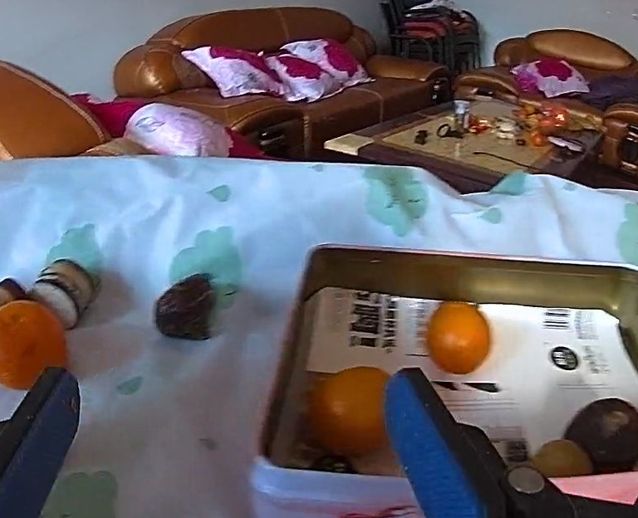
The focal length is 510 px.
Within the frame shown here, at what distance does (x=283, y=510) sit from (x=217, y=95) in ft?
7.638

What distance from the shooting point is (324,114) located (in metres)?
2.437

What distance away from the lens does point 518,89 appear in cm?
317.4

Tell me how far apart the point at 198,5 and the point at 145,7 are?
0.385 meters

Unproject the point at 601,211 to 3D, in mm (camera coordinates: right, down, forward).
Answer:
(190, -29, 302)

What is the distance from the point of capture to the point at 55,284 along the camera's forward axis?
10.32 inches

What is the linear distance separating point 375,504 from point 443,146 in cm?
169.3

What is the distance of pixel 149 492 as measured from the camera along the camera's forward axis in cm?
18.1

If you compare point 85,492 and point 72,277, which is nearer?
point 85,492

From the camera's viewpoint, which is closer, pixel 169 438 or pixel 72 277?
pixel 169 438

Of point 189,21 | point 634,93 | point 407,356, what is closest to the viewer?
point 407,356

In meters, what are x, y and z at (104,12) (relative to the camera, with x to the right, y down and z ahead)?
(-1.089, -1.307, 2.290)

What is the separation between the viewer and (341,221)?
306mm

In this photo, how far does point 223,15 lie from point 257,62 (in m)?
0.544

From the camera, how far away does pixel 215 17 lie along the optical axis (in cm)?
266.9

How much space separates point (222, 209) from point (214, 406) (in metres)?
0.131

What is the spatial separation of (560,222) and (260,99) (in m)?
2.094

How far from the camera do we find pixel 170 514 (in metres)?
0.174

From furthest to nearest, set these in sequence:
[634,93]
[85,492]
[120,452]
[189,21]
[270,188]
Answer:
[634,93] > [189,21] > [270,188] > [120,452] > [85,492]

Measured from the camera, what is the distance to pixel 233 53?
2.414m

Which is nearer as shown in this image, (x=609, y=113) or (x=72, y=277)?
(x=72, y=277)

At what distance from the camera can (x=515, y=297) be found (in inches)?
11.16

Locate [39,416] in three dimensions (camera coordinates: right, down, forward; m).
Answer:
(-0.050, 0.030, 0.081)
